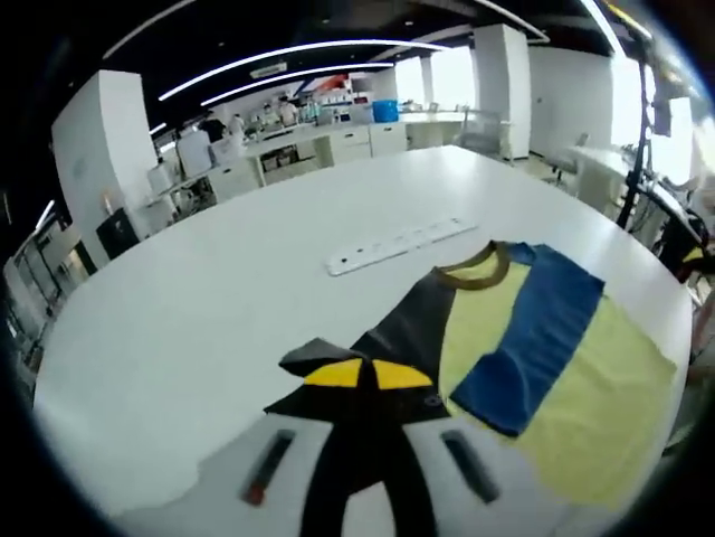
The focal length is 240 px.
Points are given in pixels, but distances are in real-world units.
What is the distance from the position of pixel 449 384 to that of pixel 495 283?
0.542 ft

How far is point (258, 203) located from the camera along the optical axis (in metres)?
0.666

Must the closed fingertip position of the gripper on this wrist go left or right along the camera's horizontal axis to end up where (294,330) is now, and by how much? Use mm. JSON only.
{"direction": "left", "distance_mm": 89}

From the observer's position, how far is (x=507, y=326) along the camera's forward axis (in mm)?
240

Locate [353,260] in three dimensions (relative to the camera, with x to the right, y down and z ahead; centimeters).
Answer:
(-1.9, -0.3, 38.4)

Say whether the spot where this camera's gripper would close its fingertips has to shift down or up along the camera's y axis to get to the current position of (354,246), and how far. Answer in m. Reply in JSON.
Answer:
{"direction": "up", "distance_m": 0.078}

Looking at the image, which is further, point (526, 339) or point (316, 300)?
point (316, 300)

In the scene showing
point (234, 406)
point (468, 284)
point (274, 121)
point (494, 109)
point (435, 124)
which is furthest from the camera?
point (274, 121)

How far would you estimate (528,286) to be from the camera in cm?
27.8

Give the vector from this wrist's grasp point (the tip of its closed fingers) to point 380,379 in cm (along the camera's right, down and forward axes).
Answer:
(0.9, -0.1, -3.4)

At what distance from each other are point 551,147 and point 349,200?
5101 mm

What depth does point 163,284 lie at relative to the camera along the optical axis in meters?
0.400

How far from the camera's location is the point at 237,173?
5.916ft

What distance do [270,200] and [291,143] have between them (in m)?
1.634

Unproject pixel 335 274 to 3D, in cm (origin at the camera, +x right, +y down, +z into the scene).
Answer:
(-4.5, 1.9, 36.0)

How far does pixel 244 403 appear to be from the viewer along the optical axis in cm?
20.5

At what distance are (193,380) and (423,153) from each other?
1018 millimetres

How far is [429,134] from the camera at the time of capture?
10.078 feet

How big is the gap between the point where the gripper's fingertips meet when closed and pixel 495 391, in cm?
16.5

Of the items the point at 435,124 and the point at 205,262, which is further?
the point at 435,124

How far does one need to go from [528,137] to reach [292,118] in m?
5.240

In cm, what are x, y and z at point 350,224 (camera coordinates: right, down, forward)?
(-3.0, -7.7, 47.6)

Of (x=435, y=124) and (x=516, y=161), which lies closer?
(x=435, y=124)

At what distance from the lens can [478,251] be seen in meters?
0.362

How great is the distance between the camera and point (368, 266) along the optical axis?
368mm

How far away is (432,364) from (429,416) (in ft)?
0.587

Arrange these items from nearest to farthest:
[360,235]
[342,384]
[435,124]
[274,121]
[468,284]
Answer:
1. [342,384]
2. [468,284]
3. [360,235]
4. [435,124]
5. [274,121]
